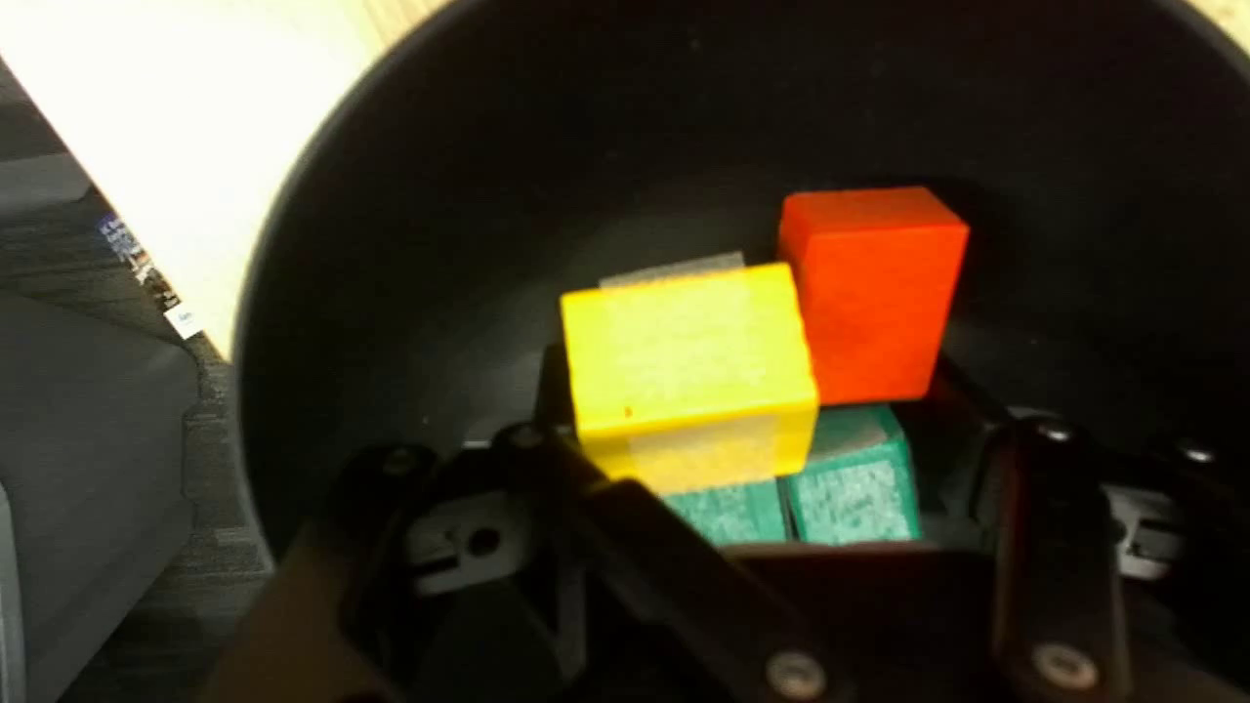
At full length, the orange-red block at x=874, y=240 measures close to 0.042 meters.
